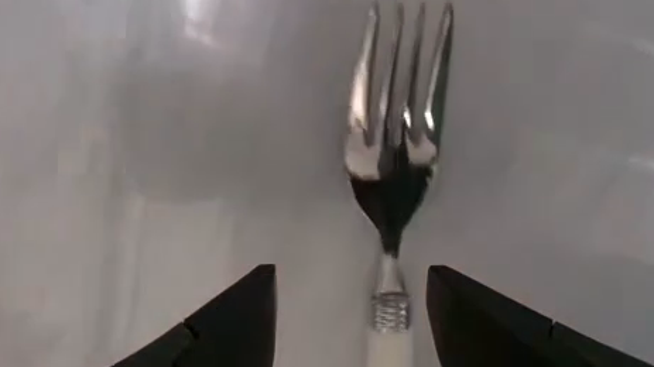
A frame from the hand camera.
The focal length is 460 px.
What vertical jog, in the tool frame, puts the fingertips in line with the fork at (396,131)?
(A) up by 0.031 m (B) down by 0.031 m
A
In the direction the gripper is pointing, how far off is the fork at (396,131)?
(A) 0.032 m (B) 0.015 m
A
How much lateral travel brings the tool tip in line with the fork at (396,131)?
Right by 0.014 m.
